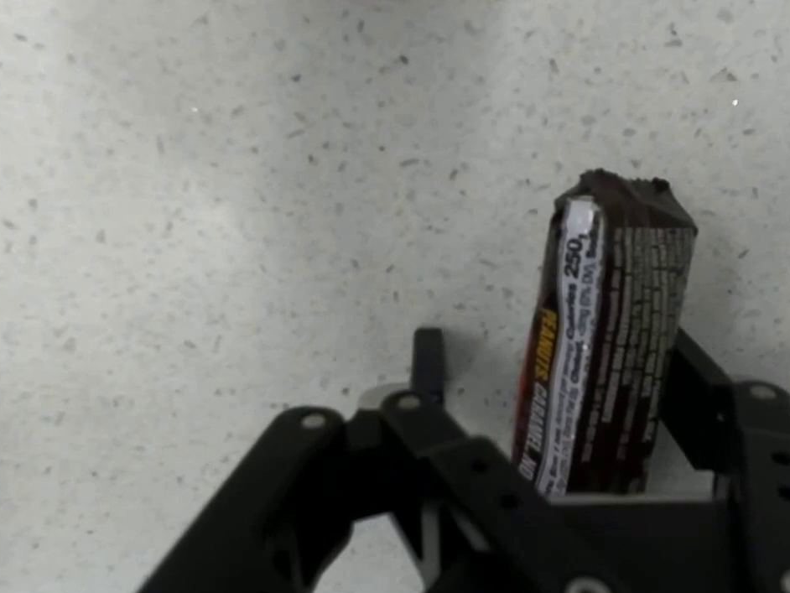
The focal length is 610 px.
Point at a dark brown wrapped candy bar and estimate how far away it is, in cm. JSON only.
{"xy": [606, 352], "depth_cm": 13.9}
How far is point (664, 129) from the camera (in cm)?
15.1
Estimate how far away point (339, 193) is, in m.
0.152
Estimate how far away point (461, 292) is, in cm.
16.2
